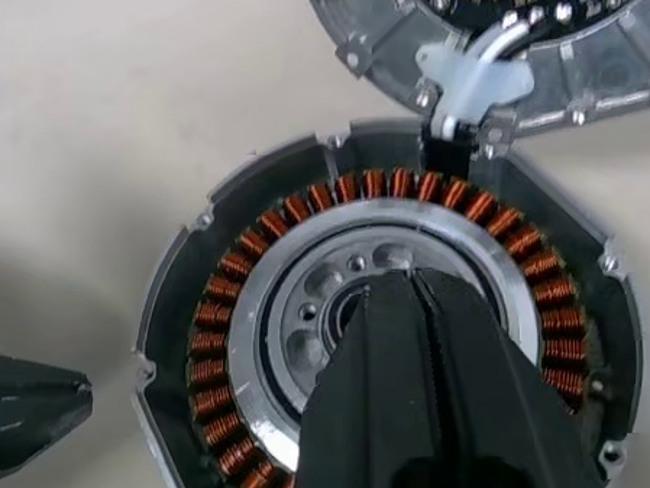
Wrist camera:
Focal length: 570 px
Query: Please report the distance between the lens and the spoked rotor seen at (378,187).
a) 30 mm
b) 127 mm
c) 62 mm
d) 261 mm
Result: b)
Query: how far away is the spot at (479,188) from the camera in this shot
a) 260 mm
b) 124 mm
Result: b)
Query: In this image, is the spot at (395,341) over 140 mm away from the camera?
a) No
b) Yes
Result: a)
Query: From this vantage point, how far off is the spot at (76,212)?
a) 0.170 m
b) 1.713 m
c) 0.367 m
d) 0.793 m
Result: a)
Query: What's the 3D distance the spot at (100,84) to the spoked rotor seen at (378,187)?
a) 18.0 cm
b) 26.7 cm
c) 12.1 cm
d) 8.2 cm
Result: c)
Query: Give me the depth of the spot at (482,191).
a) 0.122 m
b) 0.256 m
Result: a)
